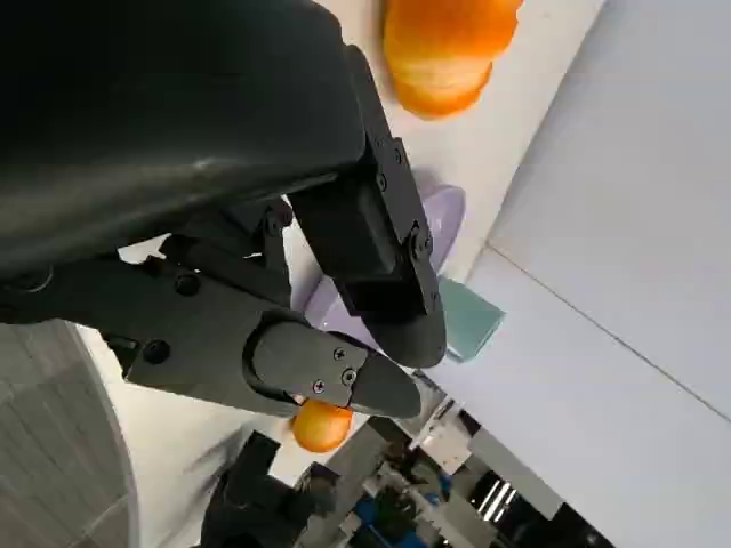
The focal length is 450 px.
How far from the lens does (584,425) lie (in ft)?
2.42

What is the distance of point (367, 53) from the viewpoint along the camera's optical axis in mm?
217

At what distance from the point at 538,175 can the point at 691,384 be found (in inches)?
13.39

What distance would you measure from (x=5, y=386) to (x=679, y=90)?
1.36 m

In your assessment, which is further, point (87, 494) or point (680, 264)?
point (87, 494)

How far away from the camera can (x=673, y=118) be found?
47.3cm

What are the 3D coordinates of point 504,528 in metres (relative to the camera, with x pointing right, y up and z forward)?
(1.661, -3.174, 5.583)

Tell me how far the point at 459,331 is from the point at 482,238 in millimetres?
179

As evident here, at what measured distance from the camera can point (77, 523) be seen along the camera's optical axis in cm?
159.3

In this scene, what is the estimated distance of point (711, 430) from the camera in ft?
1.94

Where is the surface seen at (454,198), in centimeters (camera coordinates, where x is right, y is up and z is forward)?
(6.9, 6.5, 37.5)

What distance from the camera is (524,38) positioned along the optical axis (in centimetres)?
36.4

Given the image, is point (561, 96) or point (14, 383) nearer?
point (561, 96)

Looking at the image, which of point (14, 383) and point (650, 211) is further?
point (14, 383)

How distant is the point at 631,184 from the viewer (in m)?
0.53

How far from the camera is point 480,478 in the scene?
5805 mm

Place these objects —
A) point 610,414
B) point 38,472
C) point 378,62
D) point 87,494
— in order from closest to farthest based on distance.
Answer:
point 378,62, point 610,414, point 38,472, point 87,494

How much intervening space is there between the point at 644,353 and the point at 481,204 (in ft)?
1.01

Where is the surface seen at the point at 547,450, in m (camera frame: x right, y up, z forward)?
(0.324, -0.323, 0.823)

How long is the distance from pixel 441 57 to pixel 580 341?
0.59m

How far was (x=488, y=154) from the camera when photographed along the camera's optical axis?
1.550 feet

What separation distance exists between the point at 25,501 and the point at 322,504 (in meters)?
1.43

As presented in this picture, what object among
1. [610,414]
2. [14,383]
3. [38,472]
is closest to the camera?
[610,414]
